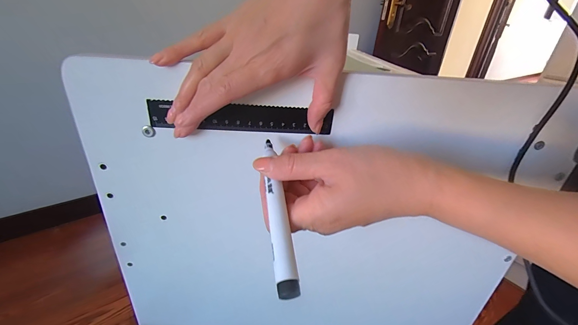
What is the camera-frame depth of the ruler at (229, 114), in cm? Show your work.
Edge pixels: (148, 113), (332, 122)
Actual size across the line of sight ≈ 16.3 cm
Apparent size = sqrt((332 - 148)^2 + (122 - 113)^2) = 184 px
Focal length ≈ 270 px
Depth = focal length * actual size / apparent size = 270 * 16.3 / 184 = 23.9 cm
